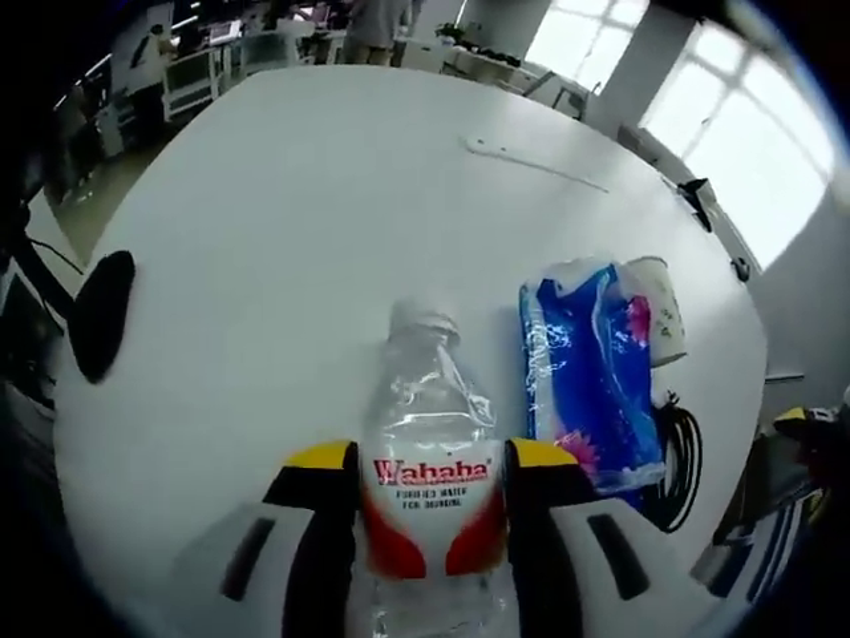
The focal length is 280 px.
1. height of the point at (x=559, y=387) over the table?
1.0 inches
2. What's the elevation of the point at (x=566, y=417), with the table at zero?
0.9 inches
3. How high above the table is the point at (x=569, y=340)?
1.2 inches
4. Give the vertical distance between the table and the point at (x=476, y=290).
0.0 inches
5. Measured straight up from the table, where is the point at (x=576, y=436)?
1.0 inches
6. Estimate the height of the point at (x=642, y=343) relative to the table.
1.4 inches
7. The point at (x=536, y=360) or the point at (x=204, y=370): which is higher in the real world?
The point at (x=536, y=360)
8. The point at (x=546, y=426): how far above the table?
0.8 inches
